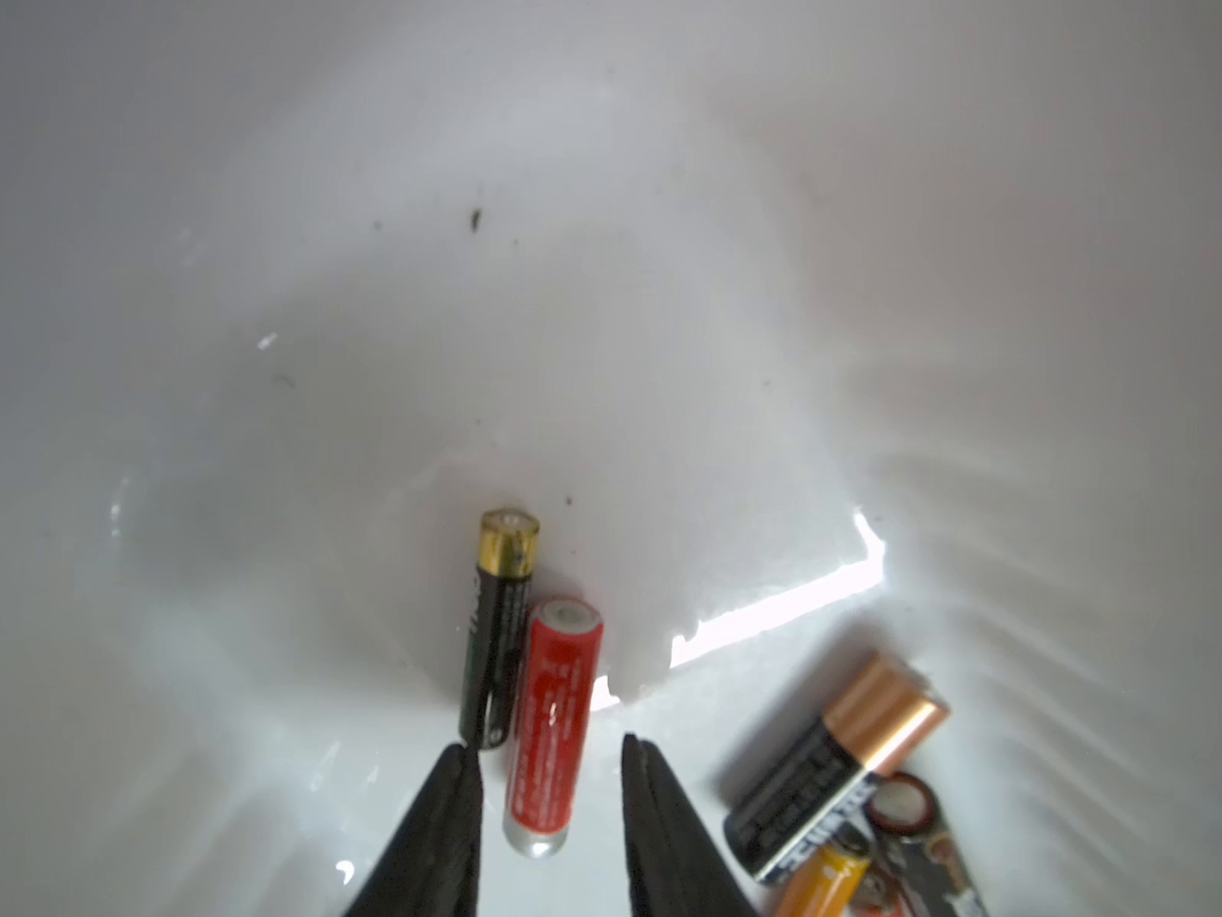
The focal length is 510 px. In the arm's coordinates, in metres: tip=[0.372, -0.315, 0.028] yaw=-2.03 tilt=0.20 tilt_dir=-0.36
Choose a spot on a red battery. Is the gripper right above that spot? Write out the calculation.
Red battery: pixel (552, 724)
Spot straight below the gripper: (554, 761)
Offset right in the picture ≈ 0.000 m
Offset up in the picture ≈ 0.008 m
Picture right, in the arm's axes = (cos(yaw), sin(yaw)) = (cos(-2.03), sin(-2.03)) = (-0.443, -0.896)
Picture up, in the arm's axes = (-sin(yaw), cos(yaw)) = (0.896, -0.443)
Move = offset right * picture right + offset up * picture up = 0.000 * (-0.443, -0.896) + 0.008 * (0.896, -0.443) = (0.007, -0.004) m
Goal = tip + move = (0.372, -0.315) + (0.007, -0.004) = (0.379, -0.319) m
Distance to move = sqrt(0.007^2 + (-0.004)^2) = 0.008 m
Lined up (within 0.02 m)? 0.008 < 0.02, so yes
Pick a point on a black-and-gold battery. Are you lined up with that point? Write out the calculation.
Black-and-gold battery: pixel (496, 626)
Spot straight below the gripper: (554, 761)
Offset right in the picture ≈ -0.011 m
Offset up in the picture ≈ 0.024 m
Picture right, in the arm's axes = (cos(yaw), sin(yaw)) = (cos(-2.03), sin(-2.03)) = (-0.443, -0.896)
Picture up, in the arm's axes = (-sin(yaw), cos(yaw)) = (0.896, -0.443)
Move = offset right * picture right + offset up * picture up = -0.011 * (-0.443, -0.896) + 0.024 * (0.896, -0.443) = (0.026, -0.001) m
Goal = tip + move = (0.372, -0.315) + (0.026, -0.001) = (0.398, -0.316) m
Distance to move = sqrt(0.026^2 + (-0.001)^2) = 0.026 m
Lined up (within 0.02 m)? 0.026 >= 0.02, so no
